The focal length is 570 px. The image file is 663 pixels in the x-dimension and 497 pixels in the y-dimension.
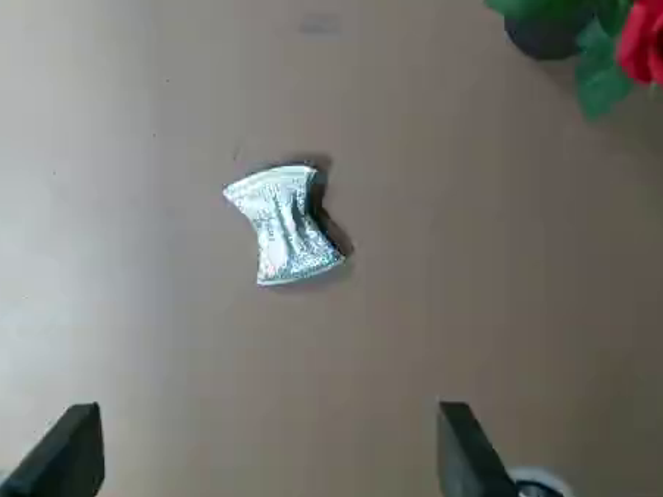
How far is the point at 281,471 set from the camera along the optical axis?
0.662 metres

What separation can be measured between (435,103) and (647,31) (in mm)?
344

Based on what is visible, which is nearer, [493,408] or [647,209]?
[647,209]

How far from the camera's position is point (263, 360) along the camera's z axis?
630 millimetres

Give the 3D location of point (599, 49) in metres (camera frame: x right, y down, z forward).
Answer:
(0.152, -0.113, 0.322)

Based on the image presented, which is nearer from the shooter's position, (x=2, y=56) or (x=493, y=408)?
(x=2, y=56)

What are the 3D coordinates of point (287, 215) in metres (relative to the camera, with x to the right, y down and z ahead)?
(-0.045, -0.034, 0.569)

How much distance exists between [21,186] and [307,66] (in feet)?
1.071

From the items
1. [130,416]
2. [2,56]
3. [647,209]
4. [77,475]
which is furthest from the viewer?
[130,416]

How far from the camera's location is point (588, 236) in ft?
1.966

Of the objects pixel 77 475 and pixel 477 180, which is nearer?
pixel 77 475

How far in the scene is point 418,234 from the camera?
59.7 centimetres

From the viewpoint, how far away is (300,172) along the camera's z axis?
0.562 m

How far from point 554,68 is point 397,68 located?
0.155 meters

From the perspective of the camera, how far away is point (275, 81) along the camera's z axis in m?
0.560

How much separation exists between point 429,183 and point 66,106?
381 millimetres

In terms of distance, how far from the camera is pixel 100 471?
0.137 metres

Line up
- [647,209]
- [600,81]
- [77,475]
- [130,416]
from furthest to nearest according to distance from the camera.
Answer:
1. [130,416]
2. [647,209]
3. [600,81]
4. [77,475]

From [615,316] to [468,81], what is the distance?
29.5 cm

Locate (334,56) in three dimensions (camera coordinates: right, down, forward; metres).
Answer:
(0.003, -0.191, 0.555)

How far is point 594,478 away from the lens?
66.6cm

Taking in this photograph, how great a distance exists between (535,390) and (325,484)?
25.8cm

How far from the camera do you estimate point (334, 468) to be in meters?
0.661
